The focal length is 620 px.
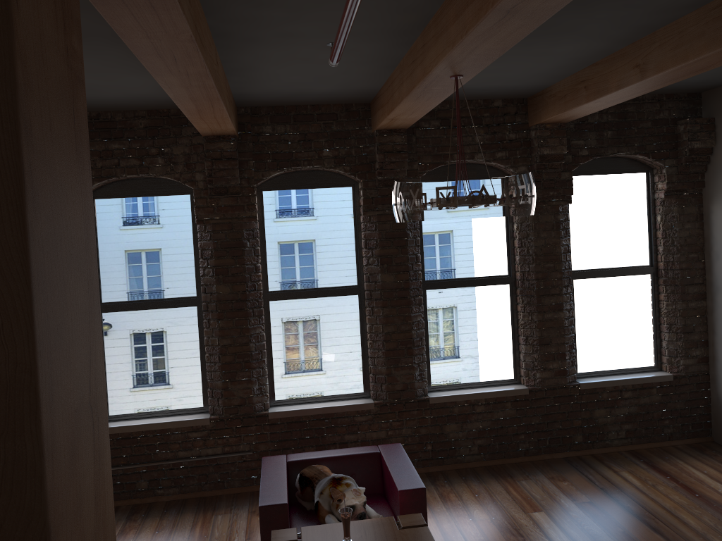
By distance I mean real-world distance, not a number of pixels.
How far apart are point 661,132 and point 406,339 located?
312 centimetres

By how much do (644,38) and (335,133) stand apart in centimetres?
259

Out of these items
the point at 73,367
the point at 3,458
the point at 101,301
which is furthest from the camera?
the point at 101,301

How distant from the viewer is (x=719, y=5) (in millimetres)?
3252

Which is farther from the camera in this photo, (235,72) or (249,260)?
(249,260)

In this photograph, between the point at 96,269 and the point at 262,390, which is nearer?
the point at 96,269

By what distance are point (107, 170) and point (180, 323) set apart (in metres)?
1.48

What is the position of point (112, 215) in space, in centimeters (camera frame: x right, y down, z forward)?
(-220, -23, 554)

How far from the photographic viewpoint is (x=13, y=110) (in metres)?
0.75

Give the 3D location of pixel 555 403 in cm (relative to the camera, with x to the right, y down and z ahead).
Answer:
(184, 153, 591)

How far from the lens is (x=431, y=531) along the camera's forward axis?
465 cm

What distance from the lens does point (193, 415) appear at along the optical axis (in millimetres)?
5589

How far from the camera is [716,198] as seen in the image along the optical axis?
19.3 ft

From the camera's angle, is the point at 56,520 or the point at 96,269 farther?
the point at 96,269

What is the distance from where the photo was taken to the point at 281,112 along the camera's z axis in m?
5.47

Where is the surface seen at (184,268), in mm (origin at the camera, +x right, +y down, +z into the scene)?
(-1592, 244, 5629)

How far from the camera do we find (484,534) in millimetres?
4564

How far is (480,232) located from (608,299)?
1461 mm

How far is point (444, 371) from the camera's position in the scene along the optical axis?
5938mm

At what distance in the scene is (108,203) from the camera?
18.1 feet

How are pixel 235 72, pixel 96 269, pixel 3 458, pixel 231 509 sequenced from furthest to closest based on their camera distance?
1. pixel 231 509
2. pixel 235 72
3. pixel 96 269
4. pixel 3 458

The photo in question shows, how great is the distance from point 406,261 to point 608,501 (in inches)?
100

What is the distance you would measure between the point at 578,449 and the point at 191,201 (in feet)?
14.1
